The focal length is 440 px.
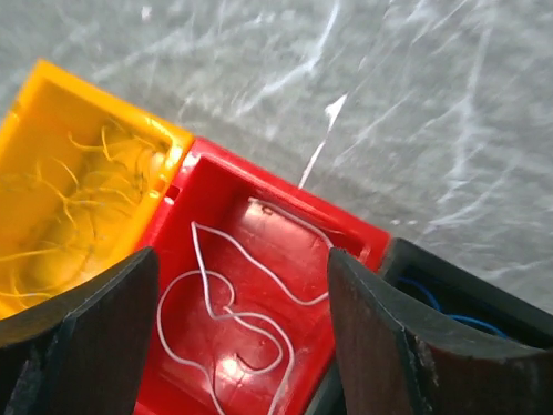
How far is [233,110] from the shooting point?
0.327m

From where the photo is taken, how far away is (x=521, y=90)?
0.299 metres

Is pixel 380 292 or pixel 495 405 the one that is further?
pixel 380 292

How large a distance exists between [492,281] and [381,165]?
10.3 cm

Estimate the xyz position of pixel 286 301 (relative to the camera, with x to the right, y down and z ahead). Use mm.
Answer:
(7, 64, 298)

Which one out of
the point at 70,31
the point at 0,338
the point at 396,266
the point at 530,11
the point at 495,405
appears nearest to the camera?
the point at 495,405

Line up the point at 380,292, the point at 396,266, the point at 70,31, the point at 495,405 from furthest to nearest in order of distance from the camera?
the point at 70,31 > the point at 396,266 > the point at 380,292 > the point at 495,405

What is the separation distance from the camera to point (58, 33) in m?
0.361

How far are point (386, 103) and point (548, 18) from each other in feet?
0.403

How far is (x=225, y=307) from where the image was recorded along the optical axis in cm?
30.4

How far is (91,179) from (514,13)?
0.330 meters

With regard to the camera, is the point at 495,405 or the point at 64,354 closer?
the point at 495,405

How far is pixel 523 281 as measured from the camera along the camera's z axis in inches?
11.10

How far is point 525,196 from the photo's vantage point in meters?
0.289

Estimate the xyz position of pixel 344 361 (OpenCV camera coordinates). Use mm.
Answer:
(18, 42, 121)

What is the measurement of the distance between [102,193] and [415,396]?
30.6cm

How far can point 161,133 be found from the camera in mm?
247

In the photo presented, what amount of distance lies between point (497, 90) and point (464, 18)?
58mm

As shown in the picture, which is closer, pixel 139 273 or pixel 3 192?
pixel 139 273

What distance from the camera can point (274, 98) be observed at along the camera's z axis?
324 mm

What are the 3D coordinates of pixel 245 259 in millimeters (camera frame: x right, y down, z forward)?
(-22, 36, 307)

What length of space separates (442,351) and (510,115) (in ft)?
0.917

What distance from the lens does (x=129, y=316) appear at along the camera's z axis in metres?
0.113
